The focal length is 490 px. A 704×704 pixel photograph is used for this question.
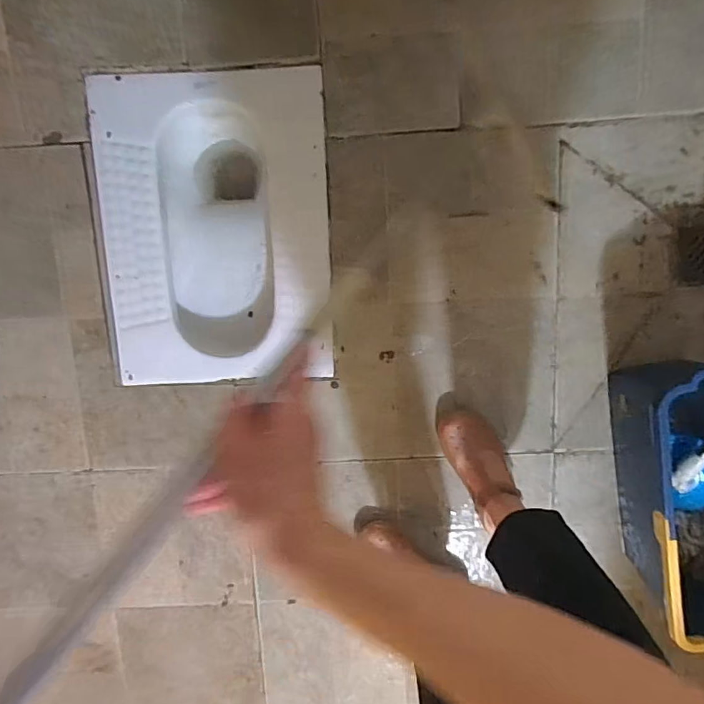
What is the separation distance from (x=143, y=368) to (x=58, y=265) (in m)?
0.23

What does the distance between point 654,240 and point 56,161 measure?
3.452 feet

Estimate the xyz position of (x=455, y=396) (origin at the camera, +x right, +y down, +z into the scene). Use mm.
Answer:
(193, 84, 913)

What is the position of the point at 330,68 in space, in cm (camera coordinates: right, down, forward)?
(-3.5, -46.4, 80.3)

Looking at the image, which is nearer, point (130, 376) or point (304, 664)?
point (130, 376)

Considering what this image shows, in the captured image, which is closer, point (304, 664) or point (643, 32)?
point (643, 32)

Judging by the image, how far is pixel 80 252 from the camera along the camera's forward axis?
0.87m

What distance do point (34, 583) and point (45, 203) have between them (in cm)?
74.9

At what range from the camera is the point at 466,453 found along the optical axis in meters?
0.87

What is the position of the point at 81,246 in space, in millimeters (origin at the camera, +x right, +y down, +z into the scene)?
(-477, -186, 864)

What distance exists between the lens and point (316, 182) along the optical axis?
83.7 cm

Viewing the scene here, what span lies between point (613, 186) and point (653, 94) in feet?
0.50

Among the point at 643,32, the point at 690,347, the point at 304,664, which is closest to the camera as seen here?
the point at 643,32

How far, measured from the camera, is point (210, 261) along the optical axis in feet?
3.08

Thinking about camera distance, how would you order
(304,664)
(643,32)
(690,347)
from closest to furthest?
(643,32) < (690,347) < (304,664)

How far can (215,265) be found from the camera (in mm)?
943

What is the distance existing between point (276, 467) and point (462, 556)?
775mm

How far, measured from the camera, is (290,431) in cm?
31.9

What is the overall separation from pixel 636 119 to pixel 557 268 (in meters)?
0.27

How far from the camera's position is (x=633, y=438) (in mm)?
897

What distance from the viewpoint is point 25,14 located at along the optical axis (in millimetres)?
803

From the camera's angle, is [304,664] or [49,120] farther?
[304,664]

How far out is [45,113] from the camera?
83.3 cm
